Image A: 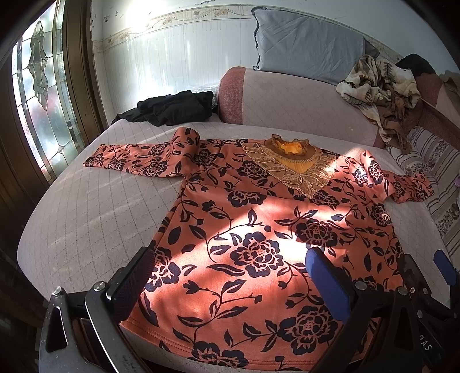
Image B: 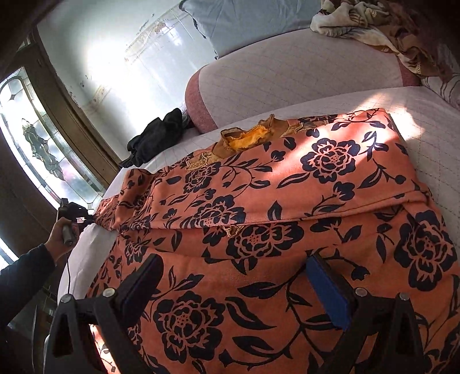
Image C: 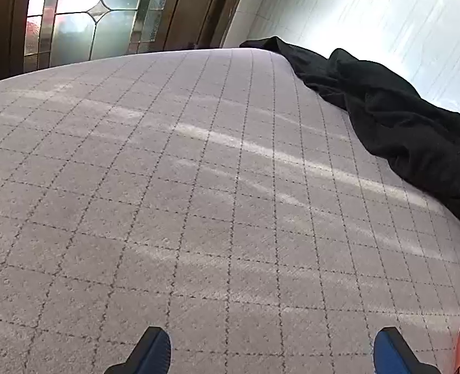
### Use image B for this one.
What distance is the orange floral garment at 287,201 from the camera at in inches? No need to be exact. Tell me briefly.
About 7in.

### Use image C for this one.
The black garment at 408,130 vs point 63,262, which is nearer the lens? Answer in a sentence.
I'd say point 63,262.

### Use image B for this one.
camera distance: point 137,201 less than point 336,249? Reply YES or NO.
NO.

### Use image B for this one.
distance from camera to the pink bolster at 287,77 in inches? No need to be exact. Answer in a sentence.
Its depth is about 14in.

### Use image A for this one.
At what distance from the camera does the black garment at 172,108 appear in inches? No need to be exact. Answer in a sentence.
The camera is 22in from the black garment at 172,108.

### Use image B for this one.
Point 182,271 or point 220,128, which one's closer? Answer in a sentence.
That would be point 182,271.

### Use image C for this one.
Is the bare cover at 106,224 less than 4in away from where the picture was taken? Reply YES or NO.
NO.

